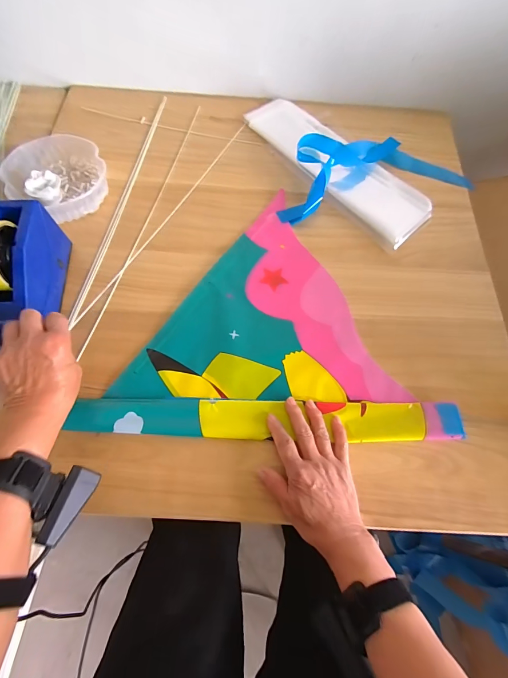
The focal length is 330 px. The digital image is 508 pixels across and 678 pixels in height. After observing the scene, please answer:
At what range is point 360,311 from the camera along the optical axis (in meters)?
0.534

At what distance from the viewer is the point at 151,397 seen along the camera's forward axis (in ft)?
1.435

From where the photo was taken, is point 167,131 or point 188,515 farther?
point 167,131

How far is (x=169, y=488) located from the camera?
15.72 inches

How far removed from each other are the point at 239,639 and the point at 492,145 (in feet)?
3.231

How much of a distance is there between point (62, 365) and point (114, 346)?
12.3 cm

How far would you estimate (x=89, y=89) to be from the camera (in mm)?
665

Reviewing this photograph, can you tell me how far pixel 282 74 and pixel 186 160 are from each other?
29.0 cm

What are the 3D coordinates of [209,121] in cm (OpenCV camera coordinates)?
(-8.9, -42.9, 65.8)

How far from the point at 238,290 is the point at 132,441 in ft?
0.837

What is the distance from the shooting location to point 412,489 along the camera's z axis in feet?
1.333

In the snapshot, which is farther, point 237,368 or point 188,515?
point 237,368

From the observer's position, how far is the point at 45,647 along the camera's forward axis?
0.759 m

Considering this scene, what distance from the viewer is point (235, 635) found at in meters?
0.390

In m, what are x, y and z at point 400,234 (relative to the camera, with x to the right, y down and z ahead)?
(0.238, -0.170, 0.542)

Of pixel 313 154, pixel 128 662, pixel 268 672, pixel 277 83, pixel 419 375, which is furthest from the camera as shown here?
pixel 277 83

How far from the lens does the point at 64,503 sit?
1.023 ft

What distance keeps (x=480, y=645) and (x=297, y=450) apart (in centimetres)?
74.3

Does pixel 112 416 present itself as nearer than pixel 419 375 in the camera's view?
Yes

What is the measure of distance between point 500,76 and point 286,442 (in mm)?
806

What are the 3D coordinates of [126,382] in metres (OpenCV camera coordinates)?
(-0.169, 0.057, 0.442)

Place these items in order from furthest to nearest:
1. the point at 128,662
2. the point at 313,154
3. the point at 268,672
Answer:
the point at 313,154, the point at 268,672, the point at 128,662

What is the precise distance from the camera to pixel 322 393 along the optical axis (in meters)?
0.447
